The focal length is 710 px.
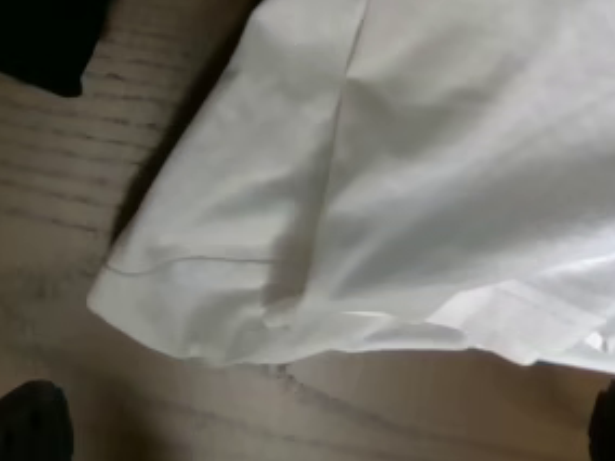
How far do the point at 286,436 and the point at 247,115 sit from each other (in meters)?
0.139

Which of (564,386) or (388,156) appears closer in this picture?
(388,156)

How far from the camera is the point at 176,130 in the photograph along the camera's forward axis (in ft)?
0.723

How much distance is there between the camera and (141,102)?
0.215 metres

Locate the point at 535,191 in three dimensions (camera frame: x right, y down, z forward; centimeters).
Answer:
(7.9, -1.4, 24.0)

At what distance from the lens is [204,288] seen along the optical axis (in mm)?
233

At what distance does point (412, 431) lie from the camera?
28.5 centimetres

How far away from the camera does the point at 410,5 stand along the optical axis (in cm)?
20.8

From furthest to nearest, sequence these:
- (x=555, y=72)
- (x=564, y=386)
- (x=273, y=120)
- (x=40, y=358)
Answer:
(x=564, y=386)
(x=40, y=358)
(x=555, y=72)
(x=273, y=120)

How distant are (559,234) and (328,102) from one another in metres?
0.099

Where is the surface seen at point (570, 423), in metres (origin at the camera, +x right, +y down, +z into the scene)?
(0.108, 0.079, 0.292)

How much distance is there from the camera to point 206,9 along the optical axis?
0.204 m

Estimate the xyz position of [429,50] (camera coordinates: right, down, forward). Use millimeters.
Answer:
(38, -56, 215)

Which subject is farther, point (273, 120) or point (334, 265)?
point (334, 265)

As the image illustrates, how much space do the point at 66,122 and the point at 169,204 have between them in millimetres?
46

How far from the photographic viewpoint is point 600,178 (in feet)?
0.789

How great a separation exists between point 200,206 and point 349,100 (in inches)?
2.20

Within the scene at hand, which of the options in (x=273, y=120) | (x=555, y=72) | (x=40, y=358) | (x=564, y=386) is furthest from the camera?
(x=564, y=386)

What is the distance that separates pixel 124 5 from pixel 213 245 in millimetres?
75

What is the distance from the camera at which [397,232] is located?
9.33 inches

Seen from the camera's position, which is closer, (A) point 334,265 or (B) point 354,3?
(B) point 354,3

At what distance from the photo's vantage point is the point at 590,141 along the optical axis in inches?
9.22

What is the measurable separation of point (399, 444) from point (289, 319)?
0.273ft
